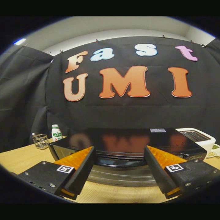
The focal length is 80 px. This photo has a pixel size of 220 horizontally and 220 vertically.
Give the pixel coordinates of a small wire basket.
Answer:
(40,141)

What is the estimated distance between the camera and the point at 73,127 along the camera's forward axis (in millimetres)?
750

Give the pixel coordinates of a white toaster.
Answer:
(198, 137)

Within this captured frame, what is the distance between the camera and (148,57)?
1.852 ft

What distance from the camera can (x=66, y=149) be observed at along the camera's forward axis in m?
0.18

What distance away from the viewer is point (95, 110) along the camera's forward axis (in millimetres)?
707

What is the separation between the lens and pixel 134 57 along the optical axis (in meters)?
0.61

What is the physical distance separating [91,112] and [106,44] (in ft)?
2.48

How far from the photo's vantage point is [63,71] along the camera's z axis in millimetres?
736

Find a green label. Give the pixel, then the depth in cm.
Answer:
(56, 134), 38.5 cm

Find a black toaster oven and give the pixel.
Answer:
(123, 142)

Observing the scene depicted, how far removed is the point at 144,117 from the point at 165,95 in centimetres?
26.7

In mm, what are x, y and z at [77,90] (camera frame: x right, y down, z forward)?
(-325, -193, 721)

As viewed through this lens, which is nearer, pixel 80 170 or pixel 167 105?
pixel 80 170

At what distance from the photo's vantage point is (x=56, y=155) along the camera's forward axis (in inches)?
7.50

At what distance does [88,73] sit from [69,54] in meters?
0.48

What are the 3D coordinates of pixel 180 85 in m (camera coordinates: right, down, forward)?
(0.608, -0.229, 0.468)

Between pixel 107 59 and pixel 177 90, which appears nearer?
pixel 177 90

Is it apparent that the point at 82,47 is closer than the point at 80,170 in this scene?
No

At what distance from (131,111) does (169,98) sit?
35.8cm

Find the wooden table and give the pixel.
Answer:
[20, 157]

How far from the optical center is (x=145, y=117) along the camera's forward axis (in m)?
0.61
